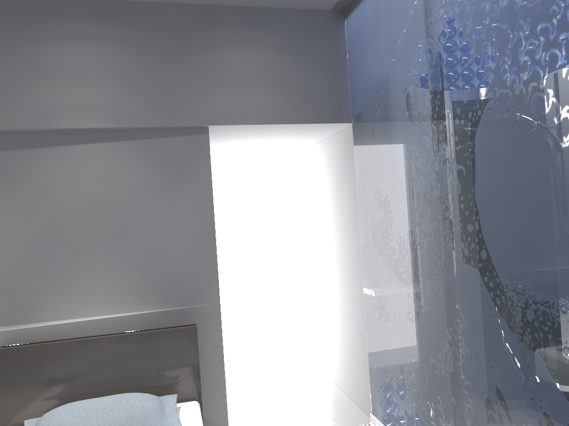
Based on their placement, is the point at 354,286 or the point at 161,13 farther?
the point at 354,286

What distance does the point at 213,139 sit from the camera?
3563mm

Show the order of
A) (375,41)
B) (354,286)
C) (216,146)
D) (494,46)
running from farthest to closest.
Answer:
(216,146), (354,286), (375,41), (494,46)

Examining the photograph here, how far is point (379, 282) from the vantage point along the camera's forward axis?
9.80ft

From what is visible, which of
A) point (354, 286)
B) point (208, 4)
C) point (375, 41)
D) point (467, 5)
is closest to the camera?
point (467, 5)

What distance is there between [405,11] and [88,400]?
2.47 m

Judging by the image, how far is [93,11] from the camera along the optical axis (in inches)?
113

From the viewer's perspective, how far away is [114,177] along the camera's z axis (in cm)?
292

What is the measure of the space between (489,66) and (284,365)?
352 centimetres

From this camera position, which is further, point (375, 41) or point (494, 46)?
point (375, 41)

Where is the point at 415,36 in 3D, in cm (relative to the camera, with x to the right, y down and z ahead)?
(63, -85, 238)

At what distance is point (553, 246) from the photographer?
1.58 meters

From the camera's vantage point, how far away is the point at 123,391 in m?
2.69

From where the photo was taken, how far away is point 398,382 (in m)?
2.82

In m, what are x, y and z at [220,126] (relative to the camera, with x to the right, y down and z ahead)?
(-0.40, -0.54, 3.09)

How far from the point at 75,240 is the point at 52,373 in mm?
738

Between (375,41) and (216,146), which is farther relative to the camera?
(216,146)

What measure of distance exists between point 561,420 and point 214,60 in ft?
8.35

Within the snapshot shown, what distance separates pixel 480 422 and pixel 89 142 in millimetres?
2492

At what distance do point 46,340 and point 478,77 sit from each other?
2.53 meters

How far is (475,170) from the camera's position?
6.40 feet

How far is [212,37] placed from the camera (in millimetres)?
3044

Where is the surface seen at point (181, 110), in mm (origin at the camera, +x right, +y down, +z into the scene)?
(-624, -621, 2984)
